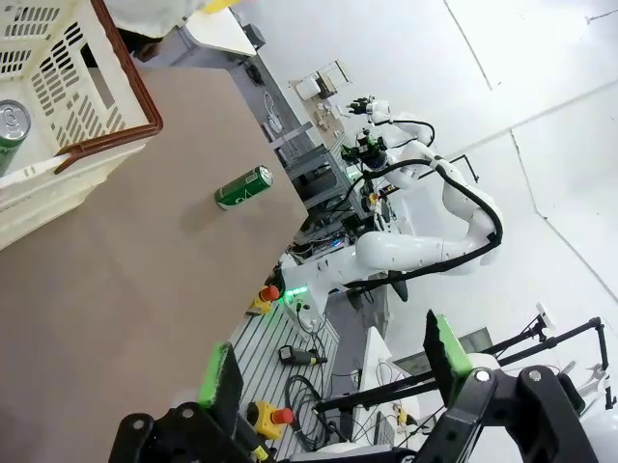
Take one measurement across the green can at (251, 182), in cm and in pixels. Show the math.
Physical size ~ 13.9 cm
Opposite edges: (217, 201), (271, 172)
Size in pixels = sqrt((271 - 217)**2 + (201 - 172)**2) = 61 px
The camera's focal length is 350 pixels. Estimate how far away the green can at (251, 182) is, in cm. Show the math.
Depth = focal length * physical size / size in pixels = 350 * 13.9 / 61 = 79.8 cm
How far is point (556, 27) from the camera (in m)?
3.169
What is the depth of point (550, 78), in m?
3.524
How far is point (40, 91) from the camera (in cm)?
37.8
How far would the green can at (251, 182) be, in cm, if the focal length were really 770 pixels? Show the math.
Depth = focal length * physical size / size in pixels = 770 * 13.9 / 61 = 175.5 cm
